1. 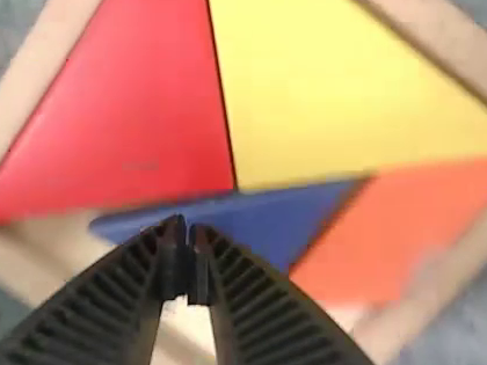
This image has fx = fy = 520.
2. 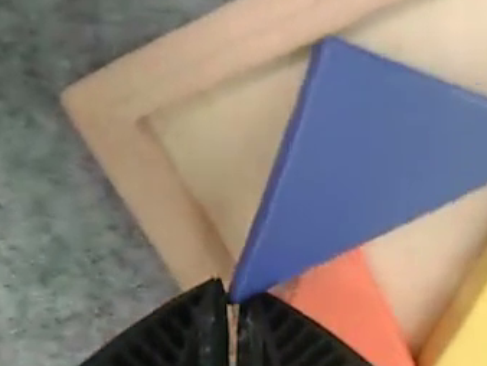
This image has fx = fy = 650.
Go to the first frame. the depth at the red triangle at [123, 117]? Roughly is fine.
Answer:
The camera is 12 cm from the red triangle at [123, 117].
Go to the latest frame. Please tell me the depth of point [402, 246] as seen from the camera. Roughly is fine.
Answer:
The depth is 13 cm.
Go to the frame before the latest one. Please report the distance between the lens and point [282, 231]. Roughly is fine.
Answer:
Somewhere near 13 cm.
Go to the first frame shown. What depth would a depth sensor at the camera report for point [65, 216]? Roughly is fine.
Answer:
14 cm or so.
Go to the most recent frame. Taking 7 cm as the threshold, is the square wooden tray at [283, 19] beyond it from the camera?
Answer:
Yes
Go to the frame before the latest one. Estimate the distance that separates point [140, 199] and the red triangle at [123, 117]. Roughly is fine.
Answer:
2 cm
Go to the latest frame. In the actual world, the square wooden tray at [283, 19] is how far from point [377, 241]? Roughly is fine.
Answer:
Best guess: 5 cm.
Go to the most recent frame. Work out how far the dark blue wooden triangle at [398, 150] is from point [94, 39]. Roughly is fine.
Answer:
Looks like 6 cm.
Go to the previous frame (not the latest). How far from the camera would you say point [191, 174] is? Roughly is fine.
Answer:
Approximately 13 cm.
